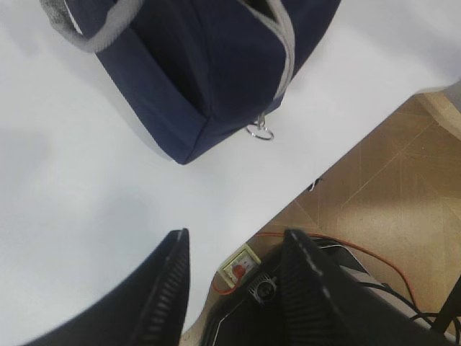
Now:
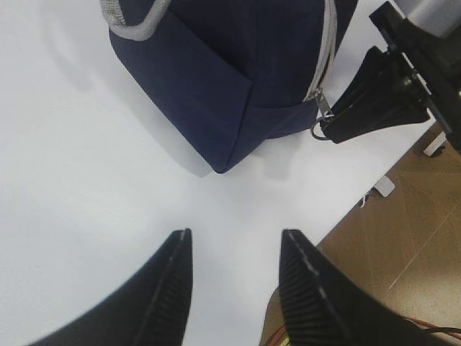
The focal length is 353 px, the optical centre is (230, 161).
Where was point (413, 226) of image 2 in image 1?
[363, 162]
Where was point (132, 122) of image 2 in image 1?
[90, 88]
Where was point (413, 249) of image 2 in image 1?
[358, 182]
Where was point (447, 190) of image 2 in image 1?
[400, 130]
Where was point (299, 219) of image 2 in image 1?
[254, 207]
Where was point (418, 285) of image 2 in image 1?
[356, 214]
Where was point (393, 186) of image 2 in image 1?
hidden
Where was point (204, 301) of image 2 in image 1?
hidden
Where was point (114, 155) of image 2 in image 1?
[71, 126]
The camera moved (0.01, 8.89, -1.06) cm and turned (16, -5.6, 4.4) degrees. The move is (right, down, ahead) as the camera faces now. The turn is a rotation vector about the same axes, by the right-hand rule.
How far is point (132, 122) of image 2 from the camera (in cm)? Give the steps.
In image 1: (90, 88)
Lens distortion: small
Corrected for the turn = (90, 88) rotated by (-16, 5.6, -4.4) degrees = (129, 197)
Disparity in y = 197 - 122 = 75 px
Pixels from centre = 197 - 161 = 36 px
Depth = (focal length * move down - pixels from centre * move ahead) / disparity = (353 * 8.89 - 36 * (-1.06)) / 75 = (3138.17 - (-38.16)) / 75 = 3176.33 / 75 = 42.4 cm
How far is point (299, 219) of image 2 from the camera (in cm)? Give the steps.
In image 1: (254, 207)
Lens distortion: small
Corrected for the turn = (254, 207) rotated by (-16, 5.6, -4.4) degrees = (300, 312)
Disparity in y = 312 - 219 = 93 px
Pixels from centre = 312 - 161 = 151 px
Depth = (focal length * move down - pixels from centre * move ahead) / disparity = (353 * 8.89 - 151 * (-1.06)) / 93 = (3138.17 - (-160.06)) / 93 = 3298.23 / 93 = 35.5 cm
